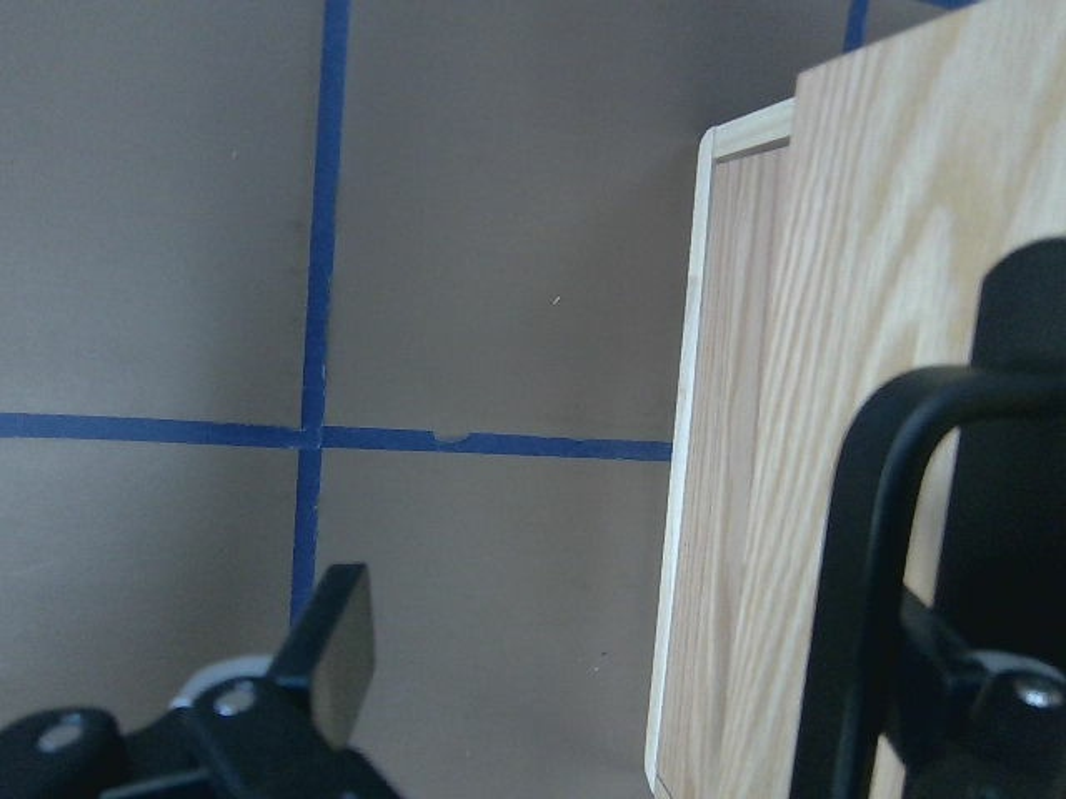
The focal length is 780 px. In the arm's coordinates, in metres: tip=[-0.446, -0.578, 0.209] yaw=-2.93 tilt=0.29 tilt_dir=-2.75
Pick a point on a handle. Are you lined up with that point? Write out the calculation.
Handle: pixel (866, 566)
Spot straight below the gripper: (458, 417)
Offset right in the image ~ 0.031 m
Offset up in the image ~ 0.016 m, ignoring height (the point only appears below the landing spot because of the viewpoint)
Image right, in the arm's axes = (cos(yaw), sin(yaw)) = (cos(-2.93), sin(-2.93)) = (-0.978, -0.210)
Image up, in the arm's axes = (-sin(yaw), cos(yaw)) = (0.210, -0.978)
Move = offset right * image right + offset up * image up = 0.031 * (-0.978, -0.210) + 0.016 * (0.210, -0.978) = (-0.027, -0.022) m
Goal = tip + move = (-0.446, -0.578) + (-0.027, -0.022) = (-0.473, -0.600) m
Length of the move = sqrt((-0.027)**2 + (-0.022)**2) = 0.035 m
Lined up (within 0.02 m)? 0.035 >= 0.02, so no
